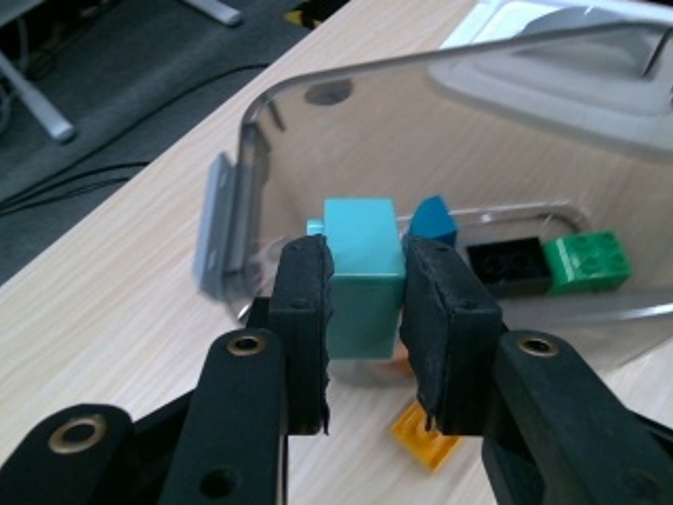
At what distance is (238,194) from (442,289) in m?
0.16

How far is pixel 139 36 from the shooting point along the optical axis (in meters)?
1.87

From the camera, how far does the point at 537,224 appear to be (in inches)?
13.10

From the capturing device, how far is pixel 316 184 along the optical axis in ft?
1.05

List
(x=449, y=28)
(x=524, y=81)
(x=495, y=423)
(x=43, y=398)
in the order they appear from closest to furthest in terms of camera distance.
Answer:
(x=495, y=423), (x=524, y=81), (x=43, y=398), (x=449, y=28)

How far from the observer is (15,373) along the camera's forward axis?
13.40 inches

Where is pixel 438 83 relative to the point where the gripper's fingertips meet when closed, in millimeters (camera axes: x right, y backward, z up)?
(51, -151, 105)

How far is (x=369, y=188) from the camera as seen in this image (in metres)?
0.34

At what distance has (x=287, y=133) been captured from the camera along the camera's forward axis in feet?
0.91

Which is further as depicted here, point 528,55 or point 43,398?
point 43,398

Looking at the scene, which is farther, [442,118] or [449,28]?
[449,28]

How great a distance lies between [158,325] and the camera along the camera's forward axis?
0.34m

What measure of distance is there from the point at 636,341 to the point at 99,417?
23.6 cm

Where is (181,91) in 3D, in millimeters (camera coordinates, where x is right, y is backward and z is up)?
(-549, -1605, 571)

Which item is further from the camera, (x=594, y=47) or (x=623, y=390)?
(x=623, y=390)

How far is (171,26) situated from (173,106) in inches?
21.28

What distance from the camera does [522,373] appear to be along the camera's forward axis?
6.5 centimetres

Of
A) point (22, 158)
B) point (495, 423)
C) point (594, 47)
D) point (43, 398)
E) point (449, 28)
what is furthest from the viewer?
point (22, 158)

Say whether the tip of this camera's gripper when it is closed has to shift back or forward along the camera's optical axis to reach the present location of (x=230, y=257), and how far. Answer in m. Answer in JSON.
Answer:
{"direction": "forward", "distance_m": 0.091}

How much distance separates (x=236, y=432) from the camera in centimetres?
5.4

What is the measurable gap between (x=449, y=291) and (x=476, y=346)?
0.01 meters

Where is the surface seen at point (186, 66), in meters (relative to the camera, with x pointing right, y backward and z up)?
(-0.563, -1.690, 0.696)

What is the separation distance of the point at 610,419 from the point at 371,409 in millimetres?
240

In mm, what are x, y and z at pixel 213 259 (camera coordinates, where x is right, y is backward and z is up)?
(-61, -226, -4)

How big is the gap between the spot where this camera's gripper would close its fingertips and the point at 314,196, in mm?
222

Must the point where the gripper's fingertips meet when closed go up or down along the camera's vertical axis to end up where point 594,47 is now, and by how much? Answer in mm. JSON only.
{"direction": "up", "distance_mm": 117}

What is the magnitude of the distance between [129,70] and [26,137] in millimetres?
448
